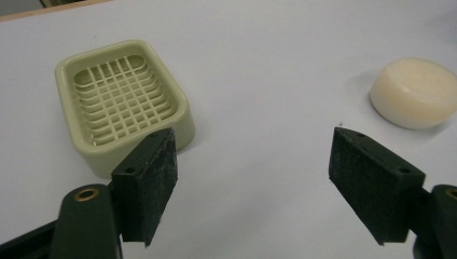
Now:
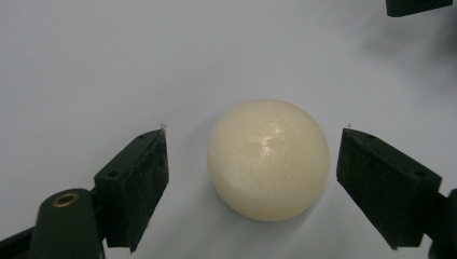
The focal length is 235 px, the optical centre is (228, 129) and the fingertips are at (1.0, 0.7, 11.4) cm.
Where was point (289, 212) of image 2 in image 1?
[438, 117]
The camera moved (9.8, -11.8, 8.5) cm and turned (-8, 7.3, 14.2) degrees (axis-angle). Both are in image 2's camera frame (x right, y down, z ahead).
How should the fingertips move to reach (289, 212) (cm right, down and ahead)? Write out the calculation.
Same point in image 1: (438, 117)
Lens distortion: small
With the camera's turn undone = (438, 117) rotated by (8, -7.3, -14.2) degrees = (383, 42)
Shift in y = 42 - 212 = -170 px
Pixels from centre = 42 - 129 = -87 px
Depth = (focal length * move down - pixels from centre * move ahead) / shift = (235 * (-11.8) - (-87) * 8.5) / (-170) = (-2773 - (-739.5)) / (-170) = -2033.5 / (-170) = 12.0 cm
Right of the camera = (x - centre x) * depth / focal length = (289 - 228) * 12.0 / 235 = 3.1 cm
Down from the camera = (y - centre y) * depth / focal length = (212 - 129) * 12.0 / 235 = 4.2 cm
Offset = (right, down, depth) - fingertips = (3.1, 4.2, 12.0) - (1.0, 0.7, 11.4) = (2.1, 3.5, 0.6) cm
Between the fingers? no
